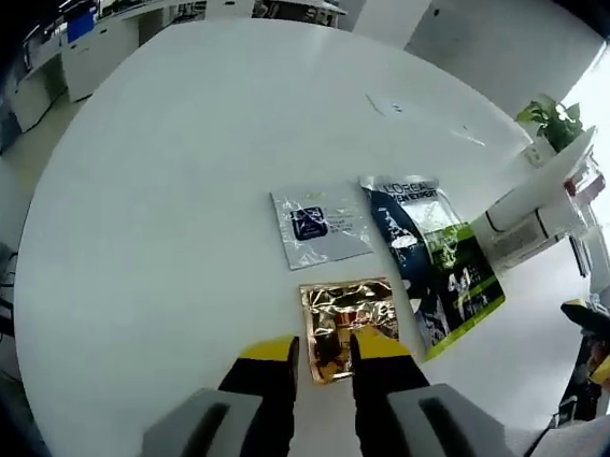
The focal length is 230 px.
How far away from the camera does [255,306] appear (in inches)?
4.94

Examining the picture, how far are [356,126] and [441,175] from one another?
0.383ft

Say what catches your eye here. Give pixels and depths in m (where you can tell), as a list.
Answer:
- round white table (182, 197): 0.148 m
- potted plant (553, 122)

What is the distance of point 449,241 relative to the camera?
0.570ft

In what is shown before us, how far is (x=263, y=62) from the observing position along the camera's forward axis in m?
0.276

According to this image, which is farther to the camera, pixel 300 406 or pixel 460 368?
pixel 460 368

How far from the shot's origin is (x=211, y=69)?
24.5 centimetres

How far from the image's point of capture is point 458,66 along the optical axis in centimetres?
174.0

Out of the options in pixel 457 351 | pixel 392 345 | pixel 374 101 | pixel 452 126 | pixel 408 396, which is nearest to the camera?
pixel 408 396

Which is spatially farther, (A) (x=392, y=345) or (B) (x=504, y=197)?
(B) (x=504, y=197)

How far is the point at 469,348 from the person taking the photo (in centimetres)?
13.5

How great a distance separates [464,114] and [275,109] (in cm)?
48.6

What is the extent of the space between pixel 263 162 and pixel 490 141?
536 millimetres

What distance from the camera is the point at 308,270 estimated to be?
143 mm

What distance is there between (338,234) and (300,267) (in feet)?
0.122

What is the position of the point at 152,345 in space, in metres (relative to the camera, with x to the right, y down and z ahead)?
(-0.091, 0.067, 0.098)

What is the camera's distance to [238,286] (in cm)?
12.9

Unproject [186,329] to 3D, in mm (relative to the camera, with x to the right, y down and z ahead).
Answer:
(-69, 57, 109)
